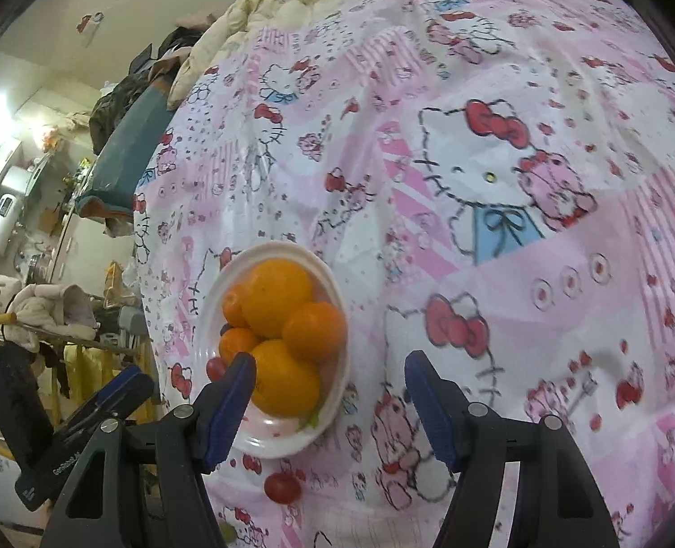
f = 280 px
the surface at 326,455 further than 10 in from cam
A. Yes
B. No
B.

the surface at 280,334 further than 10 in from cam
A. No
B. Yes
A.

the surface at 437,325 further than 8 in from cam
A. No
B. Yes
A.

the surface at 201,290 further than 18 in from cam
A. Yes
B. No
B.

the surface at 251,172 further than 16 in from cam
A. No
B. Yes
A.

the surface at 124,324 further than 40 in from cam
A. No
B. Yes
B.

